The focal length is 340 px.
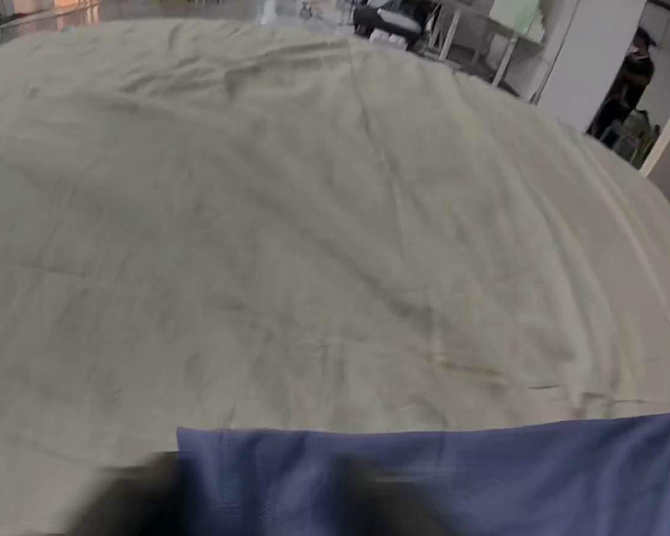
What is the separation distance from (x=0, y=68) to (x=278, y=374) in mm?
639

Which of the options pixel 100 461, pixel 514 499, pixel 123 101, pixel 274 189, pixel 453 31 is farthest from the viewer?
pixel 453 31

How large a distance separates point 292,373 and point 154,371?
52 mm

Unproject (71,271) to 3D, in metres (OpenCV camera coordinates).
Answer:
(-0.118, -0.001, 0.126)

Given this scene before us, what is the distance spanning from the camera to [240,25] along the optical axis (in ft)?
1.789

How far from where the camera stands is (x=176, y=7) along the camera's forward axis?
11.089ft

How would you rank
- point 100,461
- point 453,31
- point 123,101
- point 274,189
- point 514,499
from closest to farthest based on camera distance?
point 100,461, point 514,499, point 274,189, point 123,101, point 453,31

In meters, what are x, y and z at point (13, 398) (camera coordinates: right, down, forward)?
(-0.118, 0.047, 0.083)

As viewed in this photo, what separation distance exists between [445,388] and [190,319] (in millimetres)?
112

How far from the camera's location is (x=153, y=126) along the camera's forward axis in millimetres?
221

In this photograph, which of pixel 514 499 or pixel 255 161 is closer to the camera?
pixel 514 499

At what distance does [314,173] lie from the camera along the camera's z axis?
0.719 ft

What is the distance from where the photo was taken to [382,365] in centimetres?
13.9

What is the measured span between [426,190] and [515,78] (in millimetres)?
4072

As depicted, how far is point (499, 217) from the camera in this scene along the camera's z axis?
0.254m

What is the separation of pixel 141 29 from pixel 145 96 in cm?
39.6

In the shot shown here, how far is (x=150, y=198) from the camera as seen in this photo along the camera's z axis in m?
0.169

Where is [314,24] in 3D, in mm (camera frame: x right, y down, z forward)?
(-83, -2809, 3405)

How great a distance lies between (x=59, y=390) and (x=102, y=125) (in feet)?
0.703

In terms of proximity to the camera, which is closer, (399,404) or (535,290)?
(399,404)

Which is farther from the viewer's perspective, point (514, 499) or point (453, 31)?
point (453, 31)

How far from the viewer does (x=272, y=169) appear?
21.2 centimetres

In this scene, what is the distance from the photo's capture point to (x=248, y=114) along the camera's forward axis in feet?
0.857
